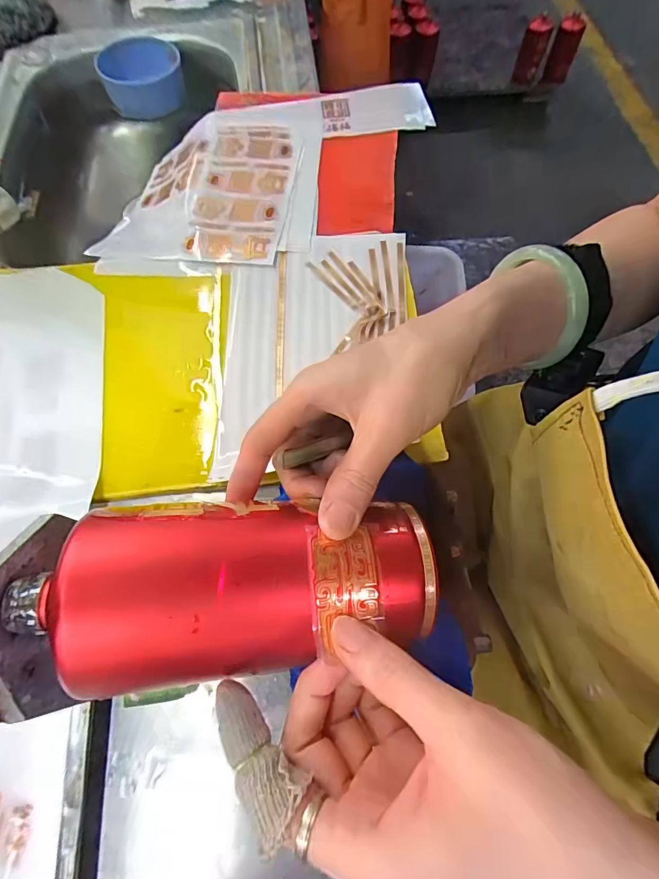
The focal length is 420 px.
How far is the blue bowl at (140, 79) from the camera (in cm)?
60.3
